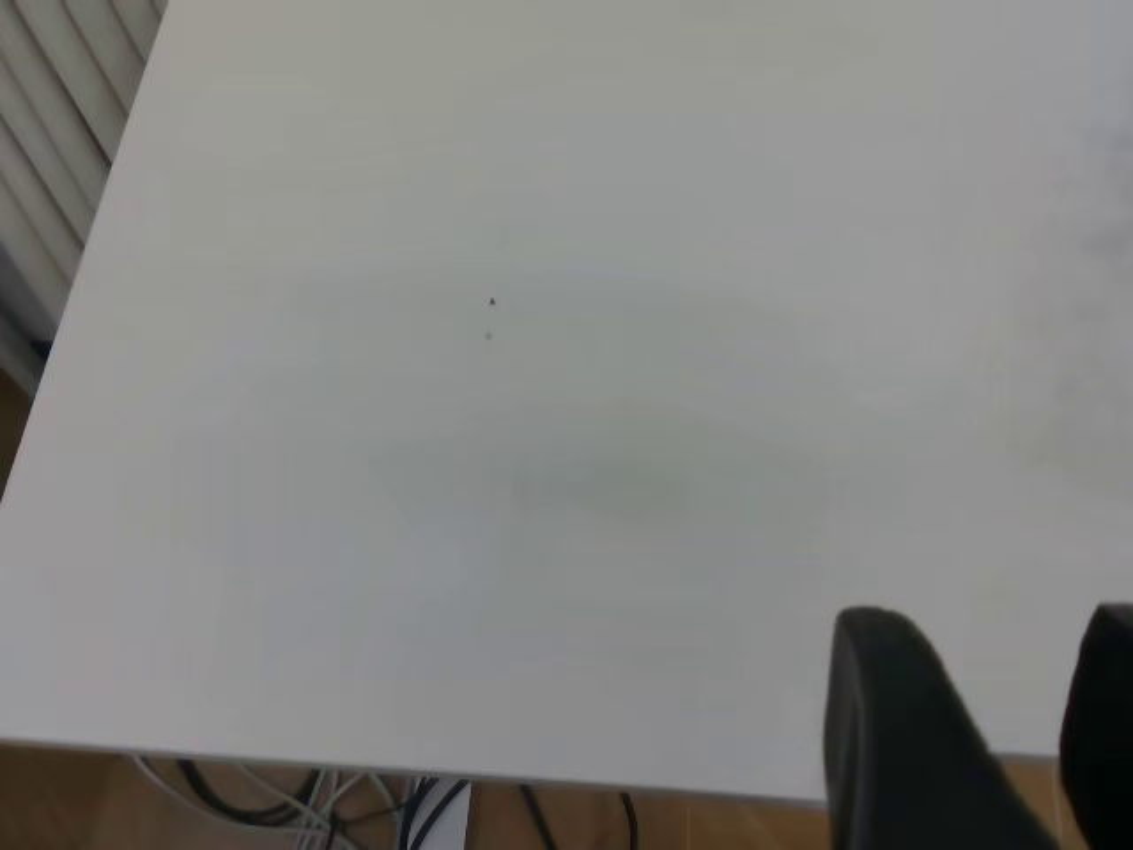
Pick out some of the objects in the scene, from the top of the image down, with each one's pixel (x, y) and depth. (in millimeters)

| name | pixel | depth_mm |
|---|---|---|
| white radiator | [71, 69] | 935 |
| black cable | [278, 815] | 1019 |

